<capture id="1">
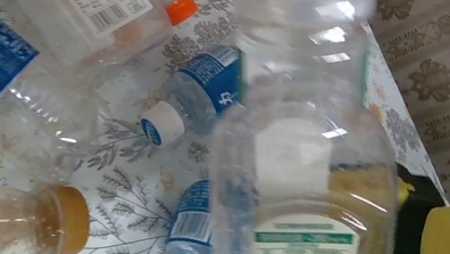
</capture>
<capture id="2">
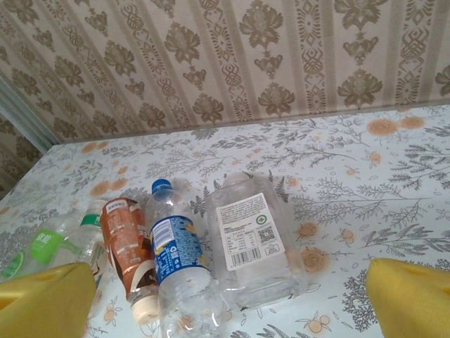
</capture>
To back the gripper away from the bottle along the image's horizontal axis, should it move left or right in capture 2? Right
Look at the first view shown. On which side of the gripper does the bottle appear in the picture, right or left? Left
